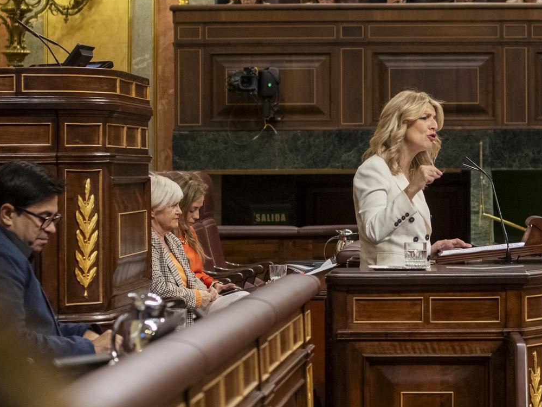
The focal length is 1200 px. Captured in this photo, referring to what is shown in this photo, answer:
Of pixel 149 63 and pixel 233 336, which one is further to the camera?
pixel 149 63

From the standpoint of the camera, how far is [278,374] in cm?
268

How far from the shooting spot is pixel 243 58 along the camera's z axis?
8167 mm

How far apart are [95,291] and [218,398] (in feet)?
7.36

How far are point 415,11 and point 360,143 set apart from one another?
0.97 metres

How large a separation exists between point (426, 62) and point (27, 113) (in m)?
4.30

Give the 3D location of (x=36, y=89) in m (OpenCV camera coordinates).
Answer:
(-0.83, -0.40, 4.30)

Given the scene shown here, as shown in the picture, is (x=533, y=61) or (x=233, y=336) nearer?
(x=233, y=336)

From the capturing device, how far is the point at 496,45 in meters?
8.00

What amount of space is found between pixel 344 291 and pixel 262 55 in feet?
14.4

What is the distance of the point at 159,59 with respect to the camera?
10583 millimetres

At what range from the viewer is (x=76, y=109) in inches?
168

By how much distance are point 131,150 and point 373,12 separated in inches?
152

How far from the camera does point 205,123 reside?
8177mm

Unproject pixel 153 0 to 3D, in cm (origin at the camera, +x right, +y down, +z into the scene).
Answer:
(-103, -177, 1060)

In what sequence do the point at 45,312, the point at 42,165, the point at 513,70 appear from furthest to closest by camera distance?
the point at 513,70
the point at 42,165
the point at 45,312

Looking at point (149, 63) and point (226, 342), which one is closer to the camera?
point (226, 342)

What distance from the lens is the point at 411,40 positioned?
8.05m

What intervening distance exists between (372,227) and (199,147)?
4.32m

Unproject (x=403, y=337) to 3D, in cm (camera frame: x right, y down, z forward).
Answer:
(44, 45, 398)

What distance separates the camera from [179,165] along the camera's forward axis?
8.03 metres

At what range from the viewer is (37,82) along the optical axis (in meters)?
4.30

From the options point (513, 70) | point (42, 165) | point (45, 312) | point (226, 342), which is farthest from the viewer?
point (513, 70)
